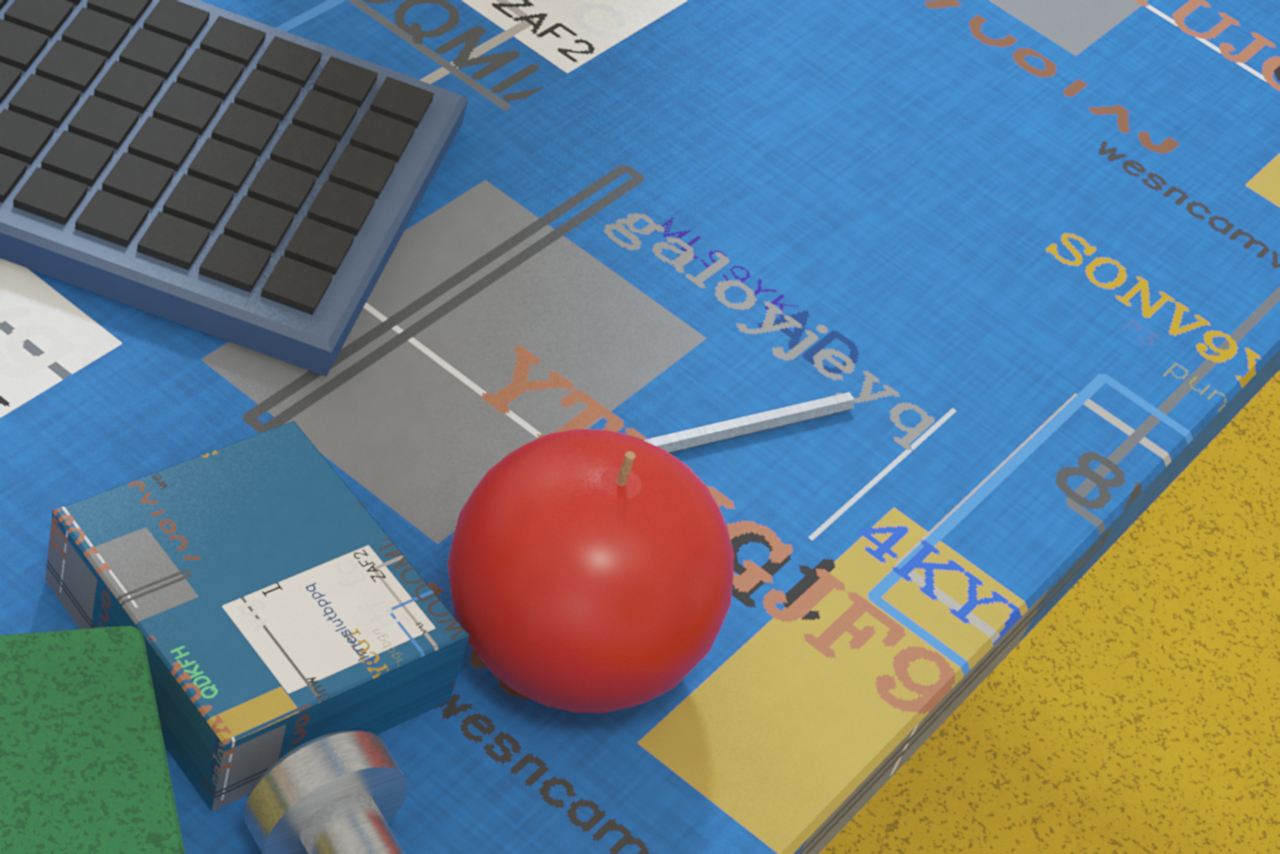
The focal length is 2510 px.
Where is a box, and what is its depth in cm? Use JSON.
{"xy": [256, 605], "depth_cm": 62.3}
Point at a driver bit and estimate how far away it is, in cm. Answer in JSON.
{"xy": [754, 423], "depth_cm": 74.5}
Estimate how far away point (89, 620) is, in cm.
63.4
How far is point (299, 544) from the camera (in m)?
0.640
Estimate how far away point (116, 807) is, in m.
0.561
